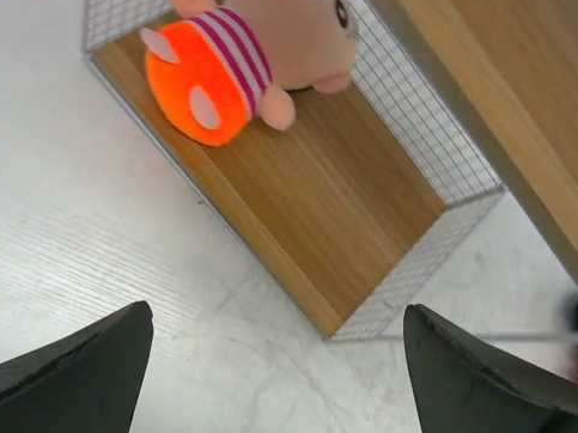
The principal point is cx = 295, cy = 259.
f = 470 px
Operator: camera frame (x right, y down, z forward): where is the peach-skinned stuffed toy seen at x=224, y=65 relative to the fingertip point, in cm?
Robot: [-4.2, -14.5, 16.0]
